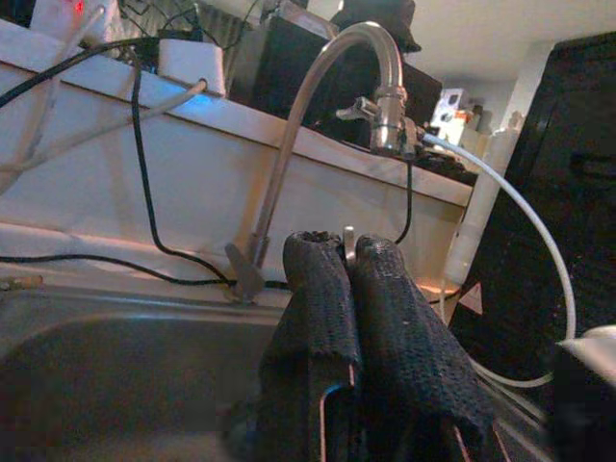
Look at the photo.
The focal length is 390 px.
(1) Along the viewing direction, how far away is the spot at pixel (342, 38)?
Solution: 38.7 centimeters.
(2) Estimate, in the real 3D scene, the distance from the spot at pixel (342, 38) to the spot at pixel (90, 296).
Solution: 37.1 centimeters.
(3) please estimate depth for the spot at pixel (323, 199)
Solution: 57.4 centimeters.
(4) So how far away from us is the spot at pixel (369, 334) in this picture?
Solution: 6.6 centimeters.
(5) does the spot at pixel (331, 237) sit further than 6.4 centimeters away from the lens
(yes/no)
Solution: Yes.
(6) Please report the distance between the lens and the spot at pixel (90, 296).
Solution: 39.4 centimeters.
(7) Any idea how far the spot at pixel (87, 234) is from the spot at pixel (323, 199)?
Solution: 31.4 centimeters.
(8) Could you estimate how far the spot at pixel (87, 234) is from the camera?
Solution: 44.5 centimeters.
